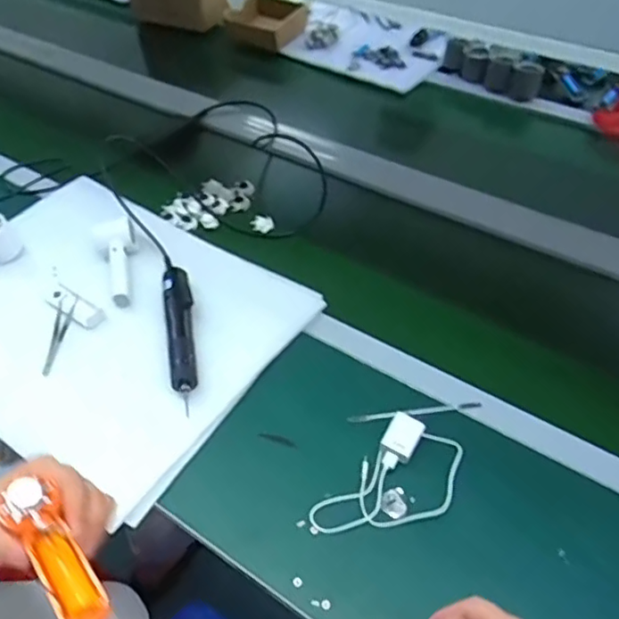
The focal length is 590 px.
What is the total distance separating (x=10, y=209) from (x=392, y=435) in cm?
76.5

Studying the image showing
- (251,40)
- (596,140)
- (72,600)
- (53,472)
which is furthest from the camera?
(251,40)

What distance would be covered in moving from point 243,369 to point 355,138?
0.92 meters

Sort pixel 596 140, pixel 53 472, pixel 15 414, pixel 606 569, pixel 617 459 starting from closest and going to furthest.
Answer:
1. pixel 53 472
2. pixel 606 569
3. pixel 617 459
4. pixel 15 414
5. pixel 596 140

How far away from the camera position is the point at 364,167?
1.06m

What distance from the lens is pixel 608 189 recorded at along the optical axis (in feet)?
4.00

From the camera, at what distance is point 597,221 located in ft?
4.42

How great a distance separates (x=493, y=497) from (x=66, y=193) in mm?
830

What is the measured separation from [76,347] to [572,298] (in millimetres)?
776

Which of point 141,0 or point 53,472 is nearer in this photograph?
point 53,472

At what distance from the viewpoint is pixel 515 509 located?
63.6 cm

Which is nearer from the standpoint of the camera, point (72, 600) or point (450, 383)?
point (72, 600)

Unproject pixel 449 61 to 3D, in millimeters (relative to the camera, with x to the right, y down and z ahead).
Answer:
(299, -531, 1252)

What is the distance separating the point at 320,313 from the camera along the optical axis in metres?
0.82

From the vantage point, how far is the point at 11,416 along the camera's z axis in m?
0.73

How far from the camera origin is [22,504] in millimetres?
439

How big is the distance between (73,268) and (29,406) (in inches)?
8.86

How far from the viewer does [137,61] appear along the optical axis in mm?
1565

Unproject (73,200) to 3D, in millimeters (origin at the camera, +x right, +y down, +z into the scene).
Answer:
(-397, -184, 985)

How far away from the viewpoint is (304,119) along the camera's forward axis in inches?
60.39

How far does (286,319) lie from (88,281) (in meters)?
0.29

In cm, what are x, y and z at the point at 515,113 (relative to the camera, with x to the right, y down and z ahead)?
(42.2, -40.0, 119.6)

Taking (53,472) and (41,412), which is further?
(41,412)
